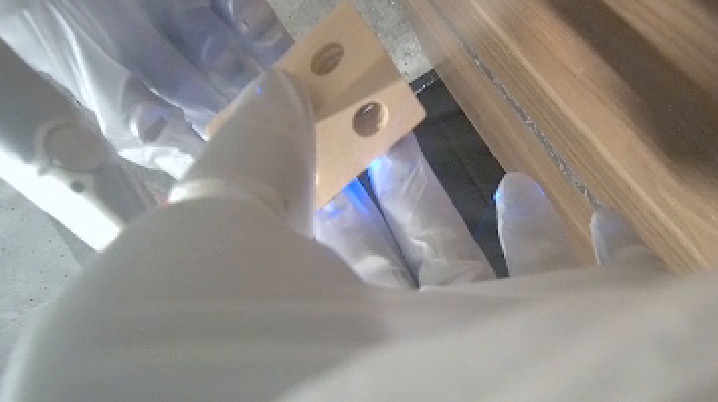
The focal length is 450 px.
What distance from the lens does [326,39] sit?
15.6 centimetres

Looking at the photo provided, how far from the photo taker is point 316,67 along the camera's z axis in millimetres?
157

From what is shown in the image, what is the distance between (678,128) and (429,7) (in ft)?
1.434

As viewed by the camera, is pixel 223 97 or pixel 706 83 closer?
pixel 706 83

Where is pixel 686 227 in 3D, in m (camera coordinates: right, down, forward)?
(0.163, 0.011, 0.196)

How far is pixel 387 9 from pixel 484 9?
20.66 inches

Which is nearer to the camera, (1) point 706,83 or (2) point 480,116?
(1) point 706,83

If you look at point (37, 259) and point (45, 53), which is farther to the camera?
point (37, 259)

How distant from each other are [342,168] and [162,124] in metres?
0.077

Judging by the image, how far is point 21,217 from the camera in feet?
3.026

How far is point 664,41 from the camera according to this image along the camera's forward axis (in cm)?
15.0

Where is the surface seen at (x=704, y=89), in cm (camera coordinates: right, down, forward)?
(12.0, -3.7, 13.9)

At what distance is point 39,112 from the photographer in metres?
0.134

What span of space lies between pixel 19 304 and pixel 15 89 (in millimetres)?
1104

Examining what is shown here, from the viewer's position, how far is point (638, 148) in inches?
8.16

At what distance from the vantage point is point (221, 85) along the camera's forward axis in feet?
0.693

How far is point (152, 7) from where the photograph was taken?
0.191m
